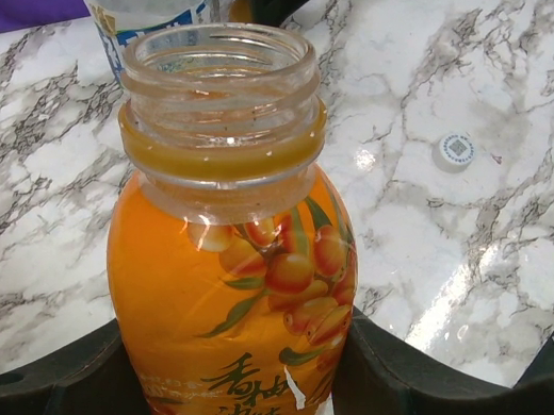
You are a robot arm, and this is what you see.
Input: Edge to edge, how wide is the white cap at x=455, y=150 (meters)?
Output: about 0.031 m
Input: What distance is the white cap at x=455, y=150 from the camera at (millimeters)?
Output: about 322 mm
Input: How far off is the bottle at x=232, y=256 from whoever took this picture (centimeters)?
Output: about 7.6 cm
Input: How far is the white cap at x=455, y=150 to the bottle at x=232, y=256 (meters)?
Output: about 0.300 m
